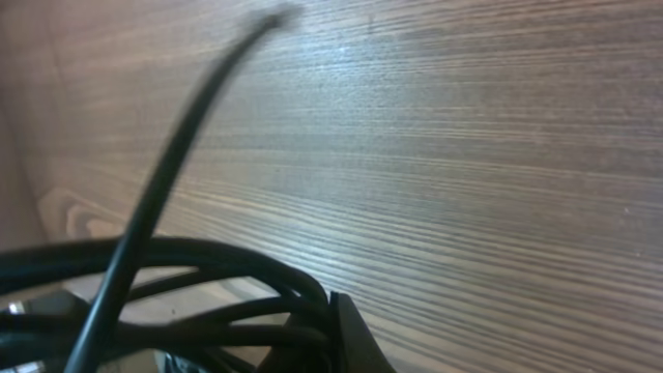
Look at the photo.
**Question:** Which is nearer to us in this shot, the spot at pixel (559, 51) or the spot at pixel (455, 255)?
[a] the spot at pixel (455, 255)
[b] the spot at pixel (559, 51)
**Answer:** b

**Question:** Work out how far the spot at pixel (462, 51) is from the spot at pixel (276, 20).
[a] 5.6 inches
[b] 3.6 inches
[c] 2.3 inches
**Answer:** a

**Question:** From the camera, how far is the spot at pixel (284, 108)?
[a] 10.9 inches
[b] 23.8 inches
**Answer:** a

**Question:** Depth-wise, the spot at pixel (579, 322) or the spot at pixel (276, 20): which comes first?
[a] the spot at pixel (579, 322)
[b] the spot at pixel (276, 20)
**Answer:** a

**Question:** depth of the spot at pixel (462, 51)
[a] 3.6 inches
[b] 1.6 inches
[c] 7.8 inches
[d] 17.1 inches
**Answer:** c

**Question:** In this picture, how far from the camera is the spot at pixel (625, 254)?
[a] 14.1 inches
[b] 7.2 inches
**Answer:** b

